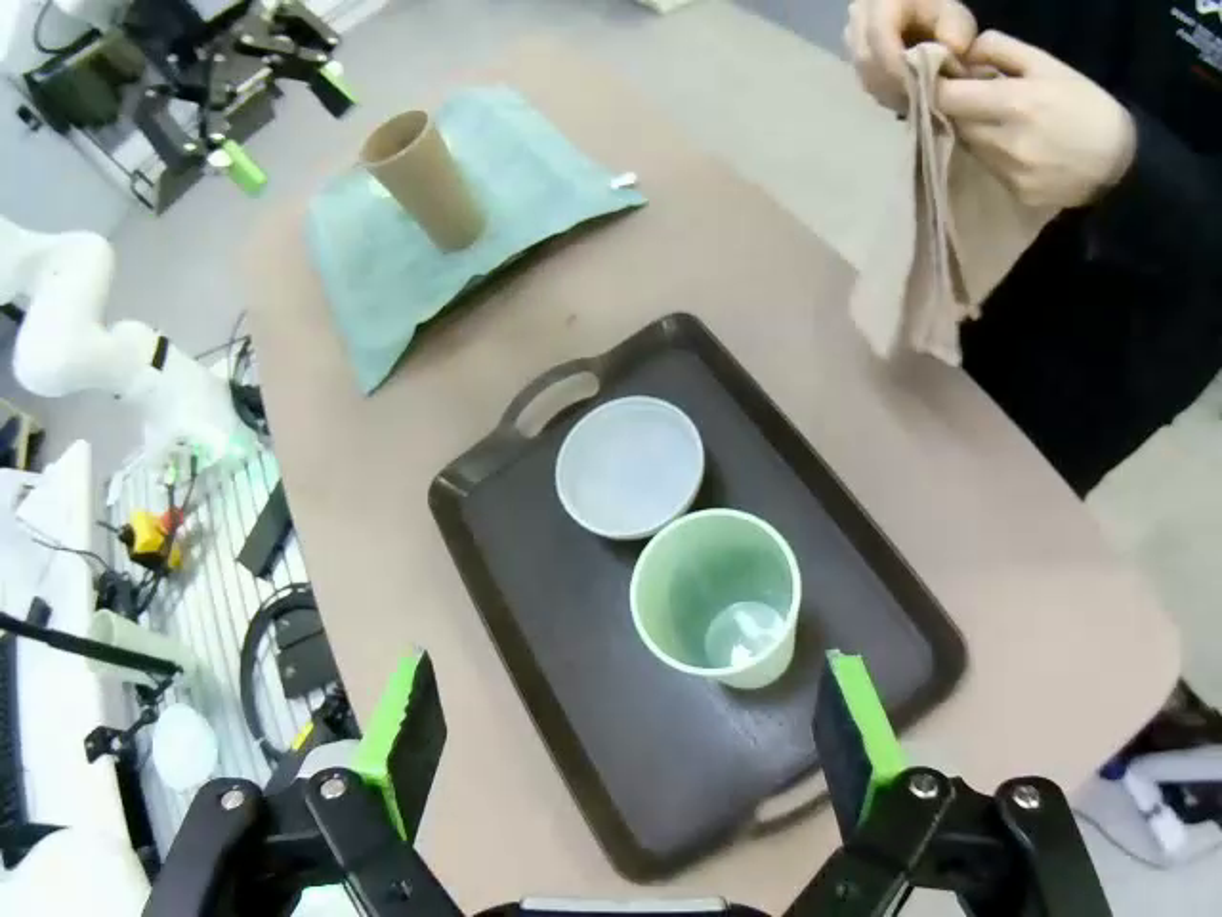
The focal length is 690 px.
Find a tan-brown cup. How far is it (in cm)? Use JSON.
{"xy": [405, 153], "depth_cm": 60.2}
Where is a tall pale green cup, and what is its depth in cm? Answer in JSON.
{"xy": [715, 593], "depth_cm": 45.2}
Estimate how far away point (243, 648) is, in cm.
79.3
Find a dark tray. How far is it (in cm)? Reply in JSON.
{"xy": [669, 755], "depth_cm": 47.0}
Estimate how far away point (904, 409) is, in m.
0.526
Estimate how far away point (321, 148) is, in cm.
270.7
